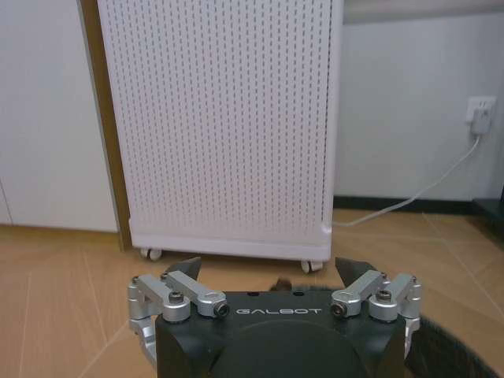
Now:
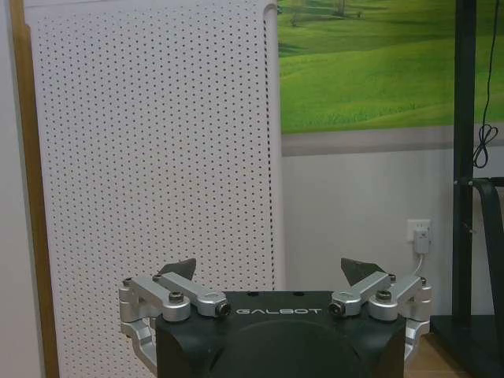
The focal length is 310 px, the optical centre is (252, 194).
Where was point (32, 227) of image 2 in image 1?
[95, 73]
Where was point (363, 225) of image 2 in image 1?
[418, 103]
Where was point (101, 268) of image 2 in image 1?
[161, 109]
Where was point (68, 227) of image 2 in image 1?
[129, 68]
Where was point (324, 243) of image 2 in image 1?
[373, 122]
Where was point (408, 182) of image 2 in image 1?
[479, 52]
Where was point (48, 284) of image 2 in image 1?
[113, 132]
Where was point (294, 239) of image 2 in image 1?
[342, 116]
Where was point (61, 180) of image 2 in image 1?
[119, 17]
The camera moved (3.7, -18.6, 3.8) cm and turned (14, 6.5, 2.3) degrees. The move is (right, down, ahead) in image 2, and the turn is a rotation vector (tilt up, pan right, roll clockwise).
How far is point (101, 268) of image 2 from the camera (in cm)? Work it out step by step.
In image 1: (161, 109)
Lens distortion: small
With the camera's turn undone = (161, 109) rotated by (-14, -6.5, -2.3) degrees = (123, 189)
Disparity in y = 189 - 268 = -79 px
Pixels from centre = 189 - 194 = -5 px
Depth = (focal length * move down - pixels from centre * move ahead) / disparity = (310 * (-18.6) - (-5) * 3.8) / (-79) = (-5766 - (-19)) / (-79) = -5747 / (-79) = 72.7 cm
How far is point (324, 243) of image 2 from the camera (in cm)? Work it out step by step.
In image 1: (373, 122)
Lens distortion: small
With the camera's turn undone = (373, 122) rotated by (-14, -6.5, -2.3) degrees = (330, 196)
Disparity in y = 196 - 243 = -47 px
Pixels from centre = 196 - 194 = 2 px
Depth = (focal length * move down - pixels from centre * move ahead) / disparity = (310 * (-18.6) - 2 * 3.8) / (-47) = (-5766 - 7.6) / (-47) = -5773.6 / (-47) = 122.8 cm
